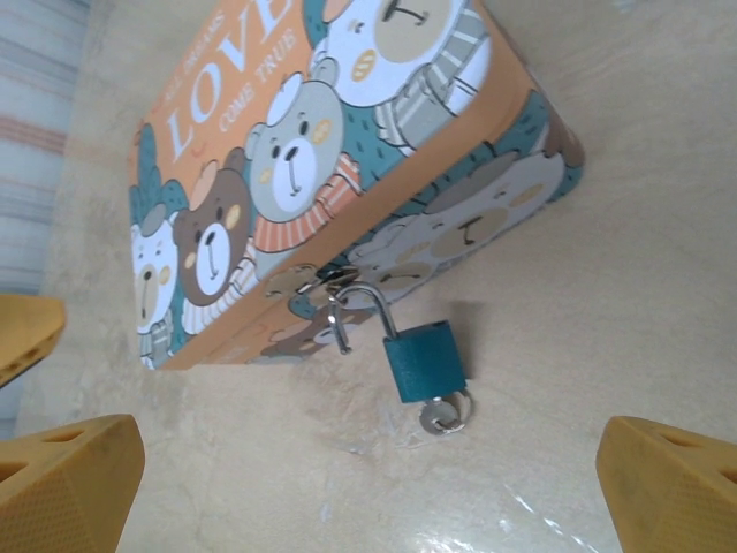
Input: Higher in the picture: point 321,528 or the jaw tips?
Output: The jaw tips are higher in the picture.
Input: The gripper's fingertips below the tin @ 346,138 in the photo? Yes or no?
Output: Yes.
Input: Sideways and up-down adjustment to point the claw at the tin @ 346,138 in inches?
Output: Approximately 0.3 inches left and 2.0 inches up.
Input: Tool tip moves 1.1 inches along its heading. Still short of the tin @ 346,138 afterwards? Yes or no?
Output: yes
